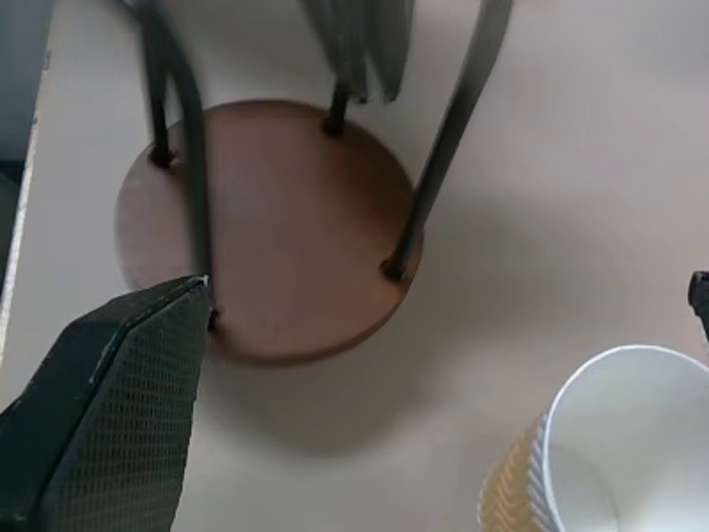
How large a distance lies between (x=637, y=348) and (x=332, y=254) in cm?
11.1

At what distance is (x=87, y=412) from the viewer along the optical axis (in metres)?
0.066

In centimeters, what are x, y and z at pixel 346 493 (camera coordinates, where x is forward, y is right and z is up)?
(24.6, -0.3, -7.9)

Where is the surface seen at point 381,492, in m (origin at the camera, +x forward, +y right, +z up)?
(0.249, 0.010, -0.079)

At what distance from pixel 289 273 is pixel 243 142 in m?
0.056

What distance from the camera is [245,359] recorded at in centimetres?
23.7

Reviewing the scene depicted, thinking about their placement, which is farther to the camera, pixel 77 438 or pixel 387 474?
pixel 387 474

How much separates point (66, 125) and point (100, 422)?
0.253m

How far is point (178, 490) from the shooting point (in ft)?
0.296

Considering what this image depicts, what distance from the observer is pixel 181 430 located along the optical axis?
9.2 cm

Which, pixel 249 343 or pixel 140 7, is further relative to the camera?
pixel 249 343

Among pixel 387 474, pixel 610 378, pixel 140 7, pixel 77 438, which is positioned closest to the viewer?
pixel 77 438

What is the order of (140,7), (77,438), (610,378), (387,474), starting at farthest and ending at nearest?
(387,474), (610,378), (140,7), (77,438)

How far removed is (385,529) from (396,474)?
19 millimetres

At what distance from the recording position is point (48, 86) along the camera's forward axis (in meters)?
0.298

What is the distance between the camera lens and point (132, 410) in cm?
7.5

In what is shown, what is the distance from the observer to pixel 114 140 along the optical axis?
11.37 inches

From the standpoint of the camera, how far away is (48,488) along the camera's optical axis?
0.060 m

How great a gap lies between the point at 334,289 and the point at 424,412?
0.193 ft

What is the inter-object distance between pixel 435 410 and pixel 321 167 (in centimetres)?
10.1

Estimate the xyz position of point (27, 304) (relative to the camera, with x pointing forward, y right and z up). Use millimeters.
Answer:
(257, -118, -14)

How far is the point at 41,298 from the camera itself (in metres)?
0.258

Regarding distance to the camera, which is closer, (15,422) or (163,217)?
(15,422)
